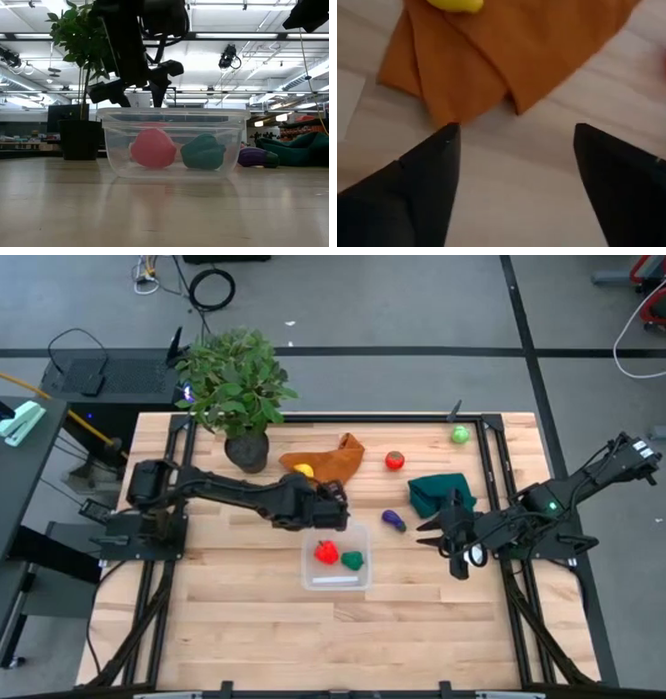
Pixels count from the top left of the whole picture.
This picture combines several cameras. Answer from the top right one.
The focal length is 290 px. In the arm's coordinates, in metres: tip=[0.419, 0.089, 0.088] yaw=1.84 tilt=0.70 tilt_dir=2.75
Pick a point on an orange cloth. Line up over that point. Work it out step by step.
Orange cloth: pixel (526, 14)
Where the gripper would land: (441, 141)
Offset right in the image ≈ 0.046 m
Offset up in the image ≈ 0.086 m
Image right, in the arm's axes = (cos(yaw), sin(yaw)) = (cos(1.84), sin(1.84)) = (-0.266, 0.964)
Image up, in the arm's axes = (-sin(yaw), cos(yaw)) = (-0.964, -0.266)
Move = offset right * image right + offset up * image up = 0.046 * (-0.266, 0.964) + 0.086 * (-0.964, -0.266) = (-0.095, 0.021) m
Goal = tip + move = (0.419, 0.089) + (-0.095, 0.021) = (0.324, 0.110) m
Distance to move = sqrt((-0.095)^2 + 0.021^2) = 0.097 m
Lined up before the move (within 0.02 m)? 0.097 >= 0.02, so no
